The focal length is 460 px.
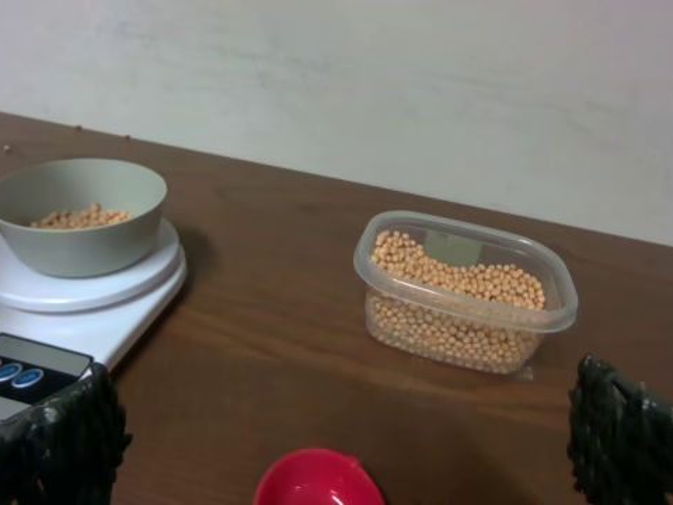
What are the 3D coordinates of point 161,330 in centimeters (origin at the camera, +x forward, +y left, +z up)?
(33.5, 12.8, -5.7)

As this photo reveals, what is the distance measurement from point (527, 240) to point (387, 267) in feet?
0.430

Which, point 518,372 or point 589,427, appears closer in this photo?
point 589,427

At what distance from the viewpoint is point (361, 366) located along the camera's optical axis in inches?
12.87

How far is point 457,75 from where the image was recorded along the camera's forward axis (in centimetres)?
54.1

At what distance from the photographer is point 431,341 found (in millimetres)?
329

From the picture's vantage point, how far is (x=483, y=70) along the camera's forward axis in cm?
53.4

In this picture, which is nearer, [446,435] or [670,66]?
[446,435]

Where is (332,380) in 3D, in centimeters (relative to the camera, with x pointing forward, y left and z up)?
(31.2, 0.2, -8.8)

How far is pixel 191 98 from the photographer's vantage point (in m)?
0.608

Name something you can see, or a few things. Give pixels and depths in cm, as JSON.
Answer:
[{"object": "pale wall", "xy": [454, 84], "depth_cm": 54.7}, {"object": "bowl", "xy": [73, 215], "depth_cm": 36.0}]

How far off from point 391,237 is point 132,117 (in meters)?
0.461

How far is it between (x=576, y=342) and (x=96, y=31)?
661mm

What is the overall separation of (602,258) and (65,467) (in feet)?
1.799

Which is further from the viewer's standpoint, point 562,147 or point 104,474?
point 562,147

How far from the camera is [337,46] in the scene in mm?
546

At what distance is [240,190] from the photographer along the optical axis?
1.799 ft

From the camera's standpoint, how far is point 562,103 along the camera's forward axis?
0.538m
